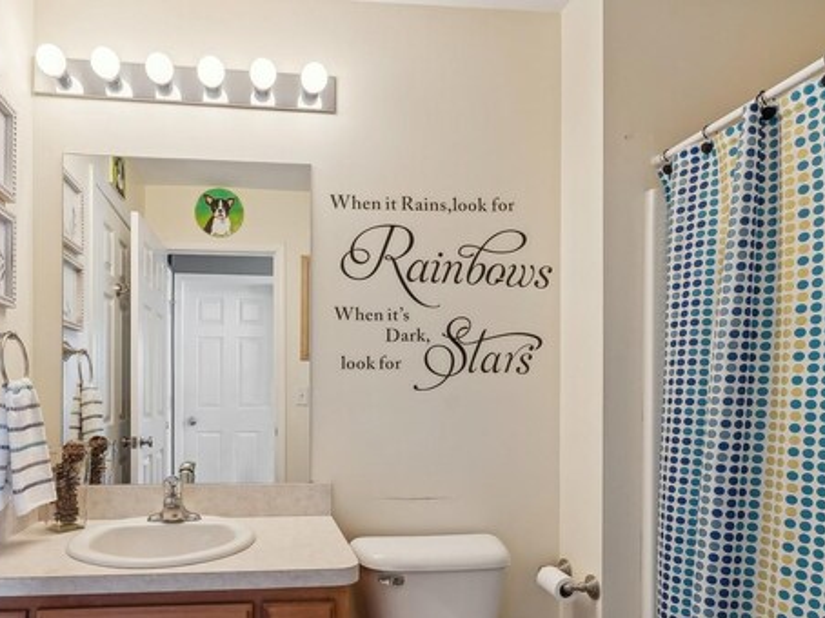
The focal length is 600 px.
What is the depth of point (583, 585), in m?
1.815
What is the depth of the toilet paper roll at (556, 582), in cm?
185.9
